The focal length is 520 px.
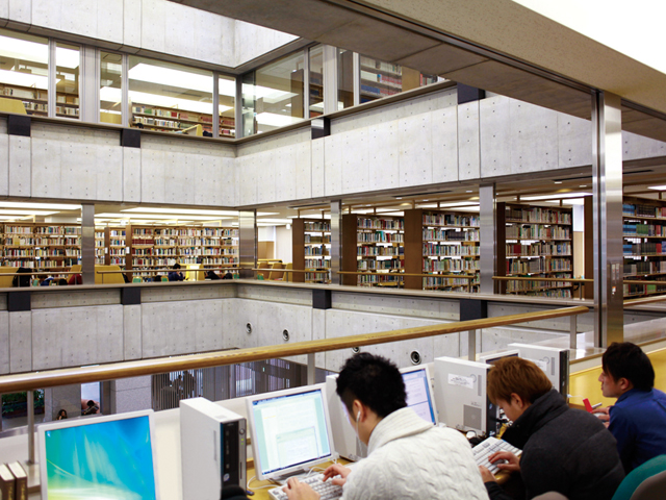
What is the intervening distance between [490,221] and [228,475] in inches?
238

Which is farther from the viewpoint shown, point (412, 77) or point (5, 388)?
point (412, 77)

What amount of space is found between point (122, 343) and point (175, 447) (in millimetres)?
8136

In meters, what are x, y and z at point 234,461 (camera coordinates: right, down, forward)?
(-0.31, 0.67, 1.65)

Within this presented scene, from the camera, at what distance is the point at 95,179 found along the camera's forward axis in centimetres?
966

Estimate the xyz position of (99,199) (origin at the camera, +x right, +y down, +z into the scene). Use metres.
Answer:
(-4.38, -0.95, 9.71)

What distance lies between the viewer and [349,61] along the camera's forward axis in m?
9.16

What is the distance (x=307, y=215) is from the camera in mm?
15133

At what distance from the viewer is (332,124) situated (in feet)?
31.3

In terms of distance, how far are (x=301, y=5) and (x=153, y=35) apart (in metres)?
9.04

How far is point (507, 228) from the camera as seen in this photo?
837cm

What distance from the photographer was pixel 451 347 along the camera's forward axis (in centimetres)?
720

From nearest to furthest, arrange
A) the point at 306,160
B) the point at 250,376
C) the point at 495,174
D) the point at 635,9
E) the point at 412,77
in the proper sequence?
1. the point at 635,9
2. the point at 495,174
3. the point at 412,77
4. the point at 306,160
5. the point at 250,376

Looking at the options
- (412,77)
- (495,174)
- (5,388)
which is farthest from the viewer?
(412,77)

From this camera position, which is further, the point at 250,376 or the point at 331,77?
the point at 250,376

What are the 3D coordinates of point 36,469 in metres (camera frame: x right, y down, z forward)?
(-1.08, 0.80, 1.89)

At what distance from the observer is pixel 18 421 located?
8.91 m

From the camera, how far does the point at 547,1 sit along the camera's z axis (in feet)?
9.36

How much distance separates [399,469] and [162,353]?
30.8 ft

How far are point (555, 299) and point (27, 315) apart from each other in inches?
321

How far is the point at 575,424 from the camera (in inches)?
75.5

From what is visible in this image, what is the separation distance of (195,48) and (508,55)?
911cm

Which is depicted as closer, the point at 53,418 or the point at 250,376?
the point at 53,418
